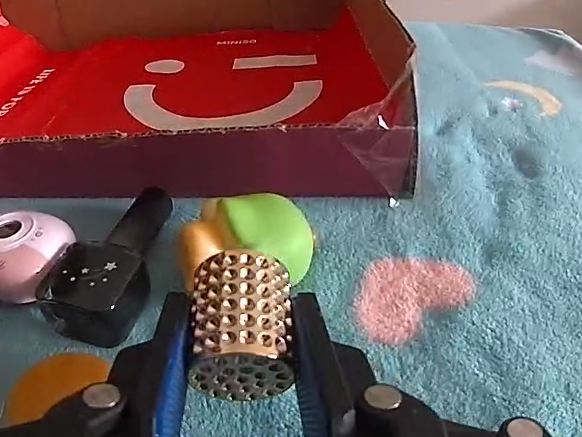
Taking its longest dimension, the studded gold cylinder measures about 0.037 m.
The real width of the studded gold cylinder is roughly 0.022 m.
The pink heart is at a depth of 0.166 m.
